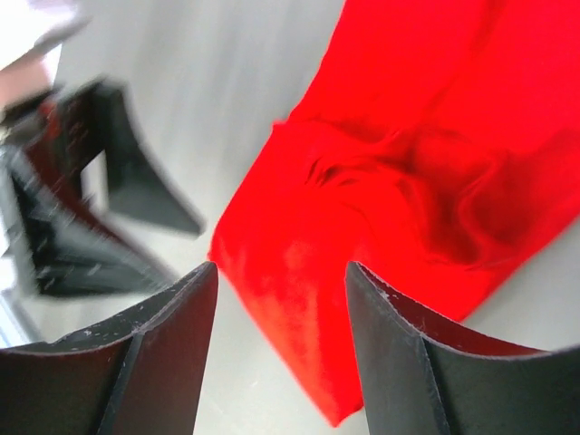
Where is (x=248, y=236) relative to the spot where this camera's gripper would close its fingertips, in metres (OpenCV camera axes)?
(-0.033, -0.006, 0.166)

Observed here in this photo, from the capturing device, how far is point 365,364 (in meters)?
0.114

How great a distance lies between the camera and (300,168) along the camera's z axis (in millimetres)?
289

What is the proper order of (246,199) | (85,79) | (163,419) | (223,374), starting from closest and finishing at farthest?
(163,419)
(246,199)
(223,374)
(85,79)

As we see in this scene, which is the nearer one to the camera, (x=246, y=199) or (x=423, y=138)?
(x=423, y=138)

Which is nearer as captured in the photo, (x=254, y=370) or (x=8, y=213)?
(x=8, y=213)

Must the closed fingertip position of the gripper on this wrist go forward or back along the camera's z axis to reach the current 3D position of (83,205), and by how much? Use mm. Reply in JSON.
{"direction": "forward", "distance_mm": 41}

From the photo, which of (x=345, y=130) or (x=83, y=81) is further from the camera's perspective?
(x=83, y=81)

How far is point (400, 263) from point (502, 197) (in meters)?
0.075

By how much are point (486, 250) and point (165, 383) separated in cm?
19.5

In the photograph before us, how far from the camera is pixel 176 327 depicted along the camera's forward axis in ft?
0.303

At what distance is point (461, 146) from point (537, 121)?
43 millimetres

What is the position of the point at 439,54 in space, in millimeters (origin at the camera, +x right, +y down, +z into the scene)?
(100, -111, 235)

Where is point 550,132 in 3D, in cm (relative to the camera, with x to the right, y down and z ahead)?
(15.3, -5.2, 20.6)

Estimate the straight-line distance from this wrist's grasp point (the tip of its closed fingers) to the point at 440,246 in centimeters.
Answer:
12.0

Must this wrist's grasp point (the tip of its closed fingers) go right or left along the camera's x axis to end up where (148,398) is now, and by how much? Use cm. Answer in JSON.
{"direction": "left", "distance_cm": 2.6}

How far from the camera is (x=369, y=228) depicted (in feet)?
0.825

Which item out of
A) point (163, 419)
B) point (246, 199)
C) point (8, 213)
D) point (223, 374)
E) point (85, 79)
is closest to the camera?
point (163, 419)

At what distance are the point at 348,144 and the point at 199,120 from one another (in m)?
0.194

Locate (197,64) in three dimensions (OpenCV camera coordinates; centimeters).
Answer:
(-10.2, -17.1, 38.7)

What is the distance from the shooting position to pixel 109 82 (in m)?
0.228

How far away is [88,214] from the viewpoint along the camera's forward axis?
0.627 feet

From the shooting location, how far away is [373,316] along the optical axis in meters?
0.103

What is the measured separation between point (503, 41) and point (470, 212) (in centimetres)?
10.9

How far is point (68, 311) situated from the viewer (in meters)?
0.548

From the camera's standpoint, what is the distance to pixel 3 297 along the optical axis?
70.1cm

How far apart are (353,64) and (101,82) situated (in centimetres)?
18.0
